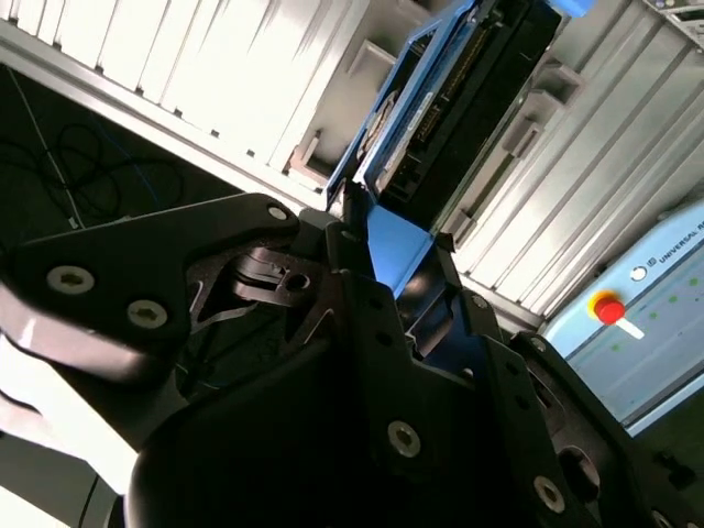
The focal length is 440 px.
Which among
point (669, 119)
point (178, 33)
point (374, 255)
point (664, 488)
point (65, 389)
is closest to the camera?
point (65, 389)

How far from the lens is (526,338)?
0.119m

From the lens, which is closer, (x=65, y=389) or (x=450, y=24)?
(x=65, y=389)

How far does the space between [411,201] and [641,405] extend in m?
0.592

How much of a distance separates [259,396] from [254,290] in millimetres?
42

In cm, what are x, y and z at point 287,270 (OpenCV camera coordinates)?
(-1.6, 0.2, 10.8)

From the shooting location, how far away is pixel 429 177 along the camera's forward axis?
0.438 ft

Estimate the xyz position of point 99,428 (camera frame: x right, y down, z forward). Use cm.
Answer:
(-3.6, 2.4, 6.2)

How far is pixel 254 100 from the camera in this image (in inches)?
16.63

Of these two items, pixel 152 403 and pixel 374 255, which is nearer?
pixel 152 403

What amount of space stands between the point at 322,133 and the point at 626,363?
1.492 ft

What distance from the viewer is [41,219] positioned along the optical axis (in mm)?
1284

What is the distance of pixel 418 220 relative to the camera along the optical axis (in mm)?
133

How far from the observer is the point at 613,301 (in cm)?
46.8

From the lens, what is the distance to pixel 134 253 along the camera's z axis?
78 millimetres

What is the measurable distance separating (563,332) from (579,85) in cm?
27.2

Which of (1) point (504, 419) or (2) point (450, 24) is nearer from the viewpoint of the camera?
(1) point (504, 419)

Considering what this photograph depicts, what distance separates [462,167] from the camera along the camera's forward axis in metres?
0.133

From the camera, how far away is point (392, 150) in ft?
0.460

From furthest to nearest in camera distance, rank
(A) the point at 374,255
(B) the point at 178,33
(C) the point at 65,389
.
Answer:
(B) the point at 178,33
(A) the point at 374,255
(C) the point at 65,389

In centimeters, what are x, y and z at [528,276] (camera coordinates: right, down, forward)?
(21.0, 1.7, 51.2)

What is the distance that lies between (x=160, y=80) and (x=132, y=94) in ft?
0.099

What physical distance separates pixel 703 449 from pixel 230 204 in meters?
2.428
